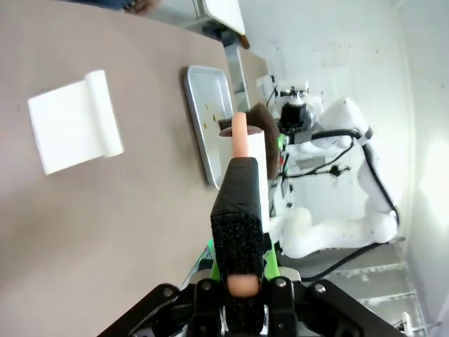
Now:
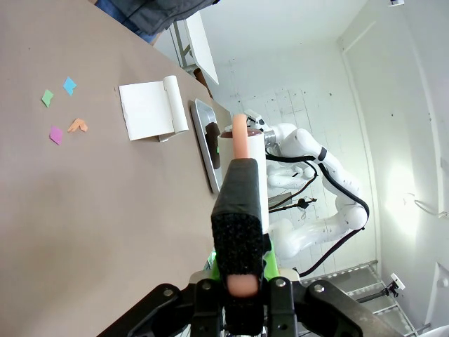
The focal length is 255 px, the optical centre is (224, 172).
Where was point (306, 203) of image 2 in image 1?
[340, 171]
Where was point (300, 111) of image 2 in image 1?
[344, 66]
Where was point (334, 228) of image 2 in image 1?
[357, 233]
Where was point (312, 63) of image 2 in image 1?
[359, 16]
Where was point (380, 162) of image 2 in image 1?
[423, 134]
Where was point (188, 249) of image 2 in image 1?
[152, 276]
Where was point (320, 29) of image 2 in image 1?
out of view
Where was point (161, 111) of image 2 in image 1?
[84, 129]
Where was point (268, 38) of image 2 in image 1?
out of view
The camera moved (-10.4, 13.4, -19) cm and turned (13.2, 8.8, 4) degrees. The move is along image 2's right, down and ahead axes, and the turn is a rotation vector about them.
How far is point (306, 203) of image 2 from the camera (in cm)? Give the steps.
Match in image 1: (340, 171)
Lens distortion: too large to triangulate
Estimated depth ≈ 260.0 cm
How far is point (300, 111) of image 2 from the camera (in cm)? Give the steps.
Match in image 1: (344, 66)
Lens distortion: too large to triangulate
Estimated depth ≈ 376.4 cm
